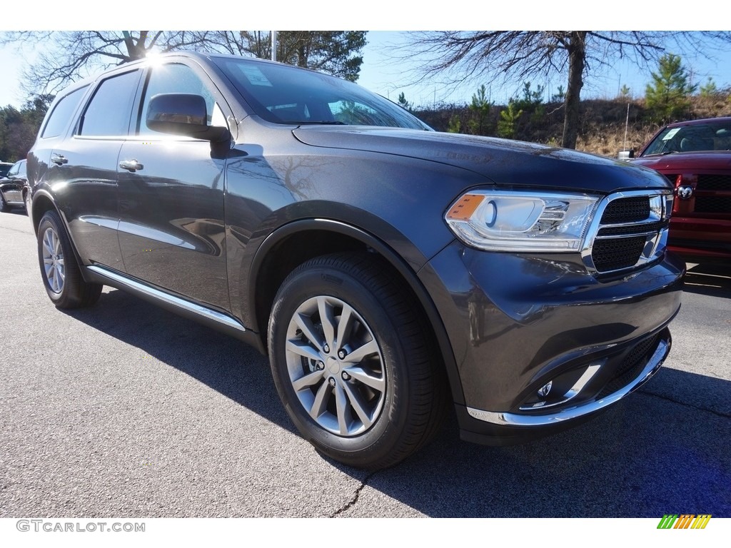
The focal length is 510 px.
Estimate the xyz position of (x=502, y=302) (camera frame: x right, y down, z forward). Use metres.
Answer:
(0.42, 0.09, 1.55)

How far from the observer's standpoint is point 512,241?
5.20 ft

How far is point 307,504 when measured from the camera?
1.83m

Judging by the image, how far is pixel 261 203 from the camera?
6.98ft

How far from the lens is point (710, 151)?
17.0 feet

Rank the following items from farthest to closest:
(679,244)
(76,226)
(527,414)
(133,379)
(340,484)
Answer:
(679,244), (76,226), (133,379), (340,484), (527,414)

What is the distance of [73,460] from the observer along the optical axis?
6.81ft

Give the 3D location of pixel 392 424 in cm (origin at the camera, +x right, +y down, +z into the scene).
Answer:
(10, 53, 180)

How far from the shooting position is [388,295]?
1.77m

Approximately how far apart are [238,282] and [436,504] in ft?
4.06

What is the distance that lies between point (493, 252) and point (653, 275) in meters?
0.77

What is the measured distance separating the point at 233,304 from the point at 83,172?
180cm

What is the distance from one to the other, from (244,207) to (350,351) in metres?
0.79

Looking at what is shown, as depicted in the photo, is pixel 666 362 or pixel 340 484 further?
pixel 666 362

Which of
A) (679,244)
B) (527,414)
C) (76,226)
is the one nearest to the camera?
(527,414)

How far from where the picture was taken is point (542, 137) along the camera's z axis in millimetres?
26031

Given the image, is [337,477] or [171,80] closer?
[337,477]

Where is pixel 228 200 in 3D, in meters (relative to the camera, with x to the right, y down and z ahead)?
(-0.61, -0.32, 2.27)

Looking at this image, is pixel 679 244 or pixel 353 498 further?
pixel 679 244

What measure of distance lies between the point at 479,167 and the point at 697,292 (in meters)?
4.23

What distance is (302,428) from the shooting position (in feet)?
7.01

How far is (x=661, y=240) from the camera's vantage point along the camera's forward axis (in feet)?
7.06

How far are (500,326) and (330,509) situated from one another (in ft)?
2.94
